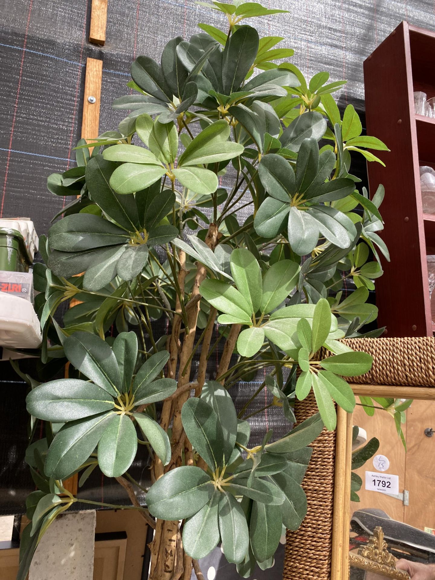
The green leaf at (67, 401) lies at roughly ninety-six centimetres from the camera.
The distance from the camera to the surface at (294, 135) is one hundred eighteen centimetres.
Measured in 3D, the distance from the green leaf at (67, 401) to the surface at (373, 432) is fifty-four centimetres.
